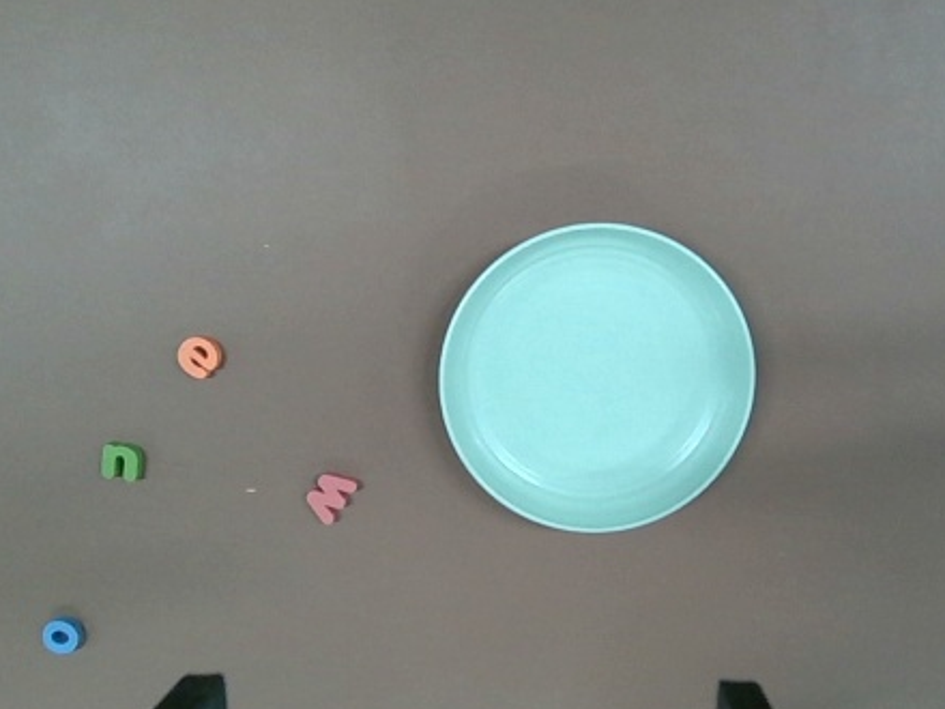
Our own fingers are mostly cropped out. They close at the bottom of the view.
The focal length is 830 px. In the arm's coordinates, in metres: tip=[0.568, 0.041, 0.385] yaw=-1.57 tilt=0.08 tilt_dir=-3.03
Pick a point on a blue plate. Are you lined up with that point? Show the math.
Blue plate: at (598, 377)
Going straight down, the gripper lands at: (505, 374)
Error right in the picture ~ 0.060 m
Error up in the picture ~ -0.002 m
Picture right, in the arm's axes = (cos(yaw), sin(yaw)) = (cos(-1.57), sin(-1.57)) = (0.001, -1.000)
Picture up, in the arm's axes = (-sin(yaw), cos(yaw)) = (1.000, 0.001)
Move = error right * picture right + error up * picture up = 0.060 * (0.001, -1.000) + (-0.002) * (1.000, 0.001) = (-0.002, -0.060) m
Target = tip + move = (0.568, 0.041) + (-0.002, -0.060) = (0.566, -0.019) m
Distance to move = sqrt((-0.002)**2 + (-0.060)**2) = 0.060 m
Lined up (within 0.02 m)? 0.060 >= 0.02, so no
